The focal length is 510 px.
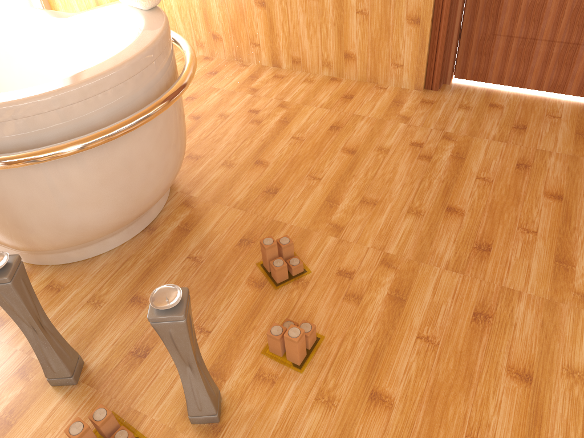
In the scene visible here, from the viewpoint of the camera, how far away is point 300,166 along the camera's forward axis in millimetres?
2174

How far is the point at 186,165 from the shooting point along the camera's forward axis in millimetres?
2234

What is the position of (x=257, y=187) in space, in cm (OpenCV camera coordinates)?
(-14, -13, 208)

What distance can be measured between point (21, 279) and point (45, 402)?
43 centimetres

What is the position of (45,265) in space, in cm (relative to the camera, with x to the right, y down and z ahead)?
(-89, 17, 182)

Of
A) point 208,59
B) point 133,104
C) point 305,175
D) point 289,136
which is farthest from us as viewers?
point 208,59

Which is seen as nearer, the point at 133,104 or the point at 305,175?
the point at 133,104

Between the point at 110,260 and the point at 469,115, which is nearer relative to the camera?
the point at 110,260

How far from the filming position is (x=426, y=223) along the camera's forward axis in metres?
1.86

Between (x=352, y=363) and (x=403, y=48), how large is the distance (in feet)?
5.51

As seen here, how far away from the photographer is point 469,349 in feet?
4.76

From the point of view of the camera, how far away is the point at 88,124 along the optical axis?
1.41 metres

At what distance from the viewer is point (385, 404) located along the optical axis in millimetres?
1345

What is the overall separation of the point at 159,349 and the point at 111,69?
82cm

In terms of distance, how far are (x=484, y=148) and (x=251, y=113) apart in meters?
1.11

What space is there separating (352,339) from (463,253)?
0.52 m

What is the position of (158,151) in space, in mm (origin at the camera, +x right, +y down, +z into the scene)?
(-439, -220, 1661)

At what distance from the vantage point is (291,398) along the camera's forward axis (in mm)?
1375

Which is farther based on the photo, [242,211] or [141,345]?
[242,211]

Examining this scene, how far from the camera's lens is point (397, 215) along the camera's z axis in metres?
1.90

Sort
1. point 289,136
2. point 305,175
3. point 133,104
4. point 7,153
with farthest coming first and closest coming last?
point 289,136
point 305,175
point 133,104
point 7,153

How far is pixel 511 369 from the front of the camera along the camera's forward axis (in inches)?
55.0

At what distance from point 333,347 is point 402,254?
45cm
